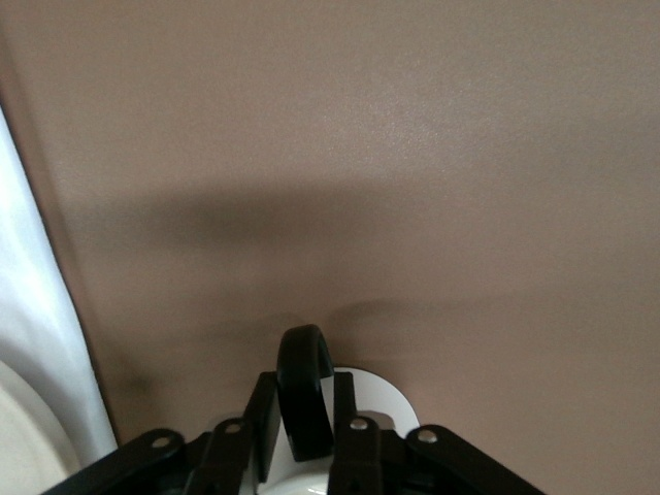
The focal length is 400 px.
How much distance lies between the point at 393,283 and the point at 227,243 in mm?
86

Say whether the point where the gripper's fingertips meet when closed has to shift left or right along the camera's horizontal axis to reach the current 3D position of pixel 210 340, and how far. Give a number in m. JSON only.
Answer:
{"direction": "left", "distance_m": 0.053}

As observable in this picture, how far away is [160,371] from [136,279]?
0.051m

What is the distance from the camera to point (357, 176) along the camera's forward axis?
194mm

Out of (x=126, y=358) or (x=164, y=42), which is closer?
(x=164, y=42)

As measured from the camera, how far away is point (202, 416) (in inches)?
8.55

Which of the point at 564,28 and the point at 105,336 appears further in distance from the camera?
the point at 105,336

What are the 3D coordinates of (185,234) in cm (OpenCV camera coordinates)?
(-7.3, -0.7, 19.9)

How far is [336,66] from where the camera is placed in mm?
184

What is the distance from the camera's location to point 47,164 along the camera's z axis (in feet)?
0.629

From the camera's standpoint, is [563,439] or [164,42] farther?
[563,439]

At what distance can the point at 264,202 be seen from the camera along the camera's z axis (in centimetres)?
19.6

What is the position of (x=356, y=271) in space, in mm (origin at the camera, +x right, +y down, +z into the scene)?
(12, 11, 203)

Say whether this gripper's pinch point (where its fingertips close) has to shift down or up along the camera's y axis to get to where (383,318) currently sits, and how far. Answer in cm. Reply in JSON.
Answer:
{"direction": "up", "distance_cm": 2.4}

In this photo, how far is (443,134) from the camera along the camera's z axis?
0.190 metres

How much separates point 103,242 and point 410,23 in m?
0.182

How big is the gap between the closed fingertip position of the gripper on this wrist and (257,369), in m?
0.057

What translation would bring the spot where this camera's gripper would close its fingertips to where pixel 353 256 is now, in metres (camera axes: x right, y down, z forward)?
(0.021, -0.056, 0.037)

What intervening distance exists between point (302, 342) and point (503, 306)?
4.53 inches

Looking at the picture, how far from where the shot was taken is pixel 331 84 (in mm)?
186

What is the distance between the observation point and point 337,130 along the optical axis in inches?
7.47

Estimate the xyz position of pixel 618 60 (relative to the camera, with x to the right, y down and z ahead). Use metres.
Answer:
(0.133, -0.088, 0.184)

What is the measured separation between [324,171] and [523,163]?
0.318 feet

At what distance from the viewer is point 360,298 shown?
20.5 cm

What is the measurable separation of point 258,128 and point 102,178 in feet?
0.264
